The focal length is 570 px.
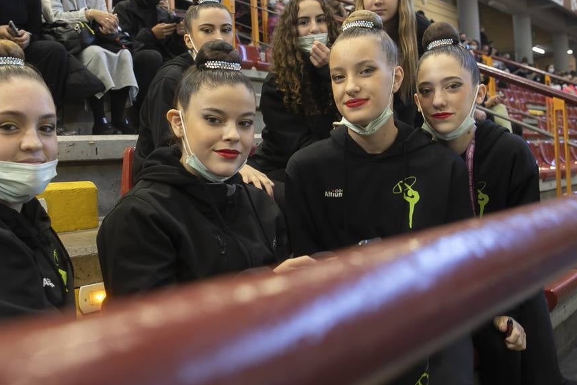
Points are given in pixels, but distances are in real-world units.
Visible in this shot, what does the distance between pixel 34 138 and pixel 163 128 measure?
845mm

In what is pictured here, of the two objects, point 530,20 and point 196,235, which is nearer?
point 196,235

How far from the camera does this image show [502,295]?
44cm

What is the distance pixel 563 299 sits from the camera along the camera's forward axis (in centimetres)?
281

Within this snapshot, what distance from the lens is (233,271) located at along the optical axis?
1.54 m

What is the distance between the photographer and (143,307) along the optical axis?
0.27 m

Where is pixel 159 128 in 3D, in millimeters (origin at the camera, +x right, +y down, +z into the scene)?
(-527, -259, 2257)

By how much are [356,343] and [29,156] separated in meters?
1.31

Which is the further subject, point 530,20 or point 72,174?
point 530,20

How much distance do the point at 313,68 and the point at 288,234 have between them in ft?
2.65

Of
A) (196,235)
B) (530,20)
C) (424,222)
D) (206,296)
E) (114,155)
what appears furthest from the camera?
(530,20)

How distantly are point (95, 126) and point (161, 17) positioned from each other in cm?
114

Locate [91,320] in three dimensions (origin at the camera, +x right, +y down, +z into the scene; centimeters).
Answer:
(-9, 6, 26)

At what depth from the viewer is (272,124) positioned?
8.00 feet

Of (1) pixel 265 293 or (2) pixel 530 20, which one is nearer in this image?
(1) pixel 265 293

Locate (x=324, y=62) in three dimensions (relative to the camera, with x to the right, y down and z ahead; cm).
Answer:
(15, -54, 235)

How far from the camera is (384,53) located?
1934mm

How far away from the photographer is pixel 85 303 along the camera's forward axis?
199 centimetres

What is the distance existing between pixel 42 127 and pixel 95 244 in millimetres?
795

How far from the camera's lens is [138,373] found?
0.23 metres

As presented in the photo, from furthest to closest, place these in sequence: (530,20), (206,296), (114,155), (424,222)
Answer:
(530,20)
(114,155)
(424,222)
(206,296)

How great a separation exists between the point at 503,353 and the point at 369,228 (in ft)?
2.00

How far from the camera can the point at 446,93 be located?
2061mm
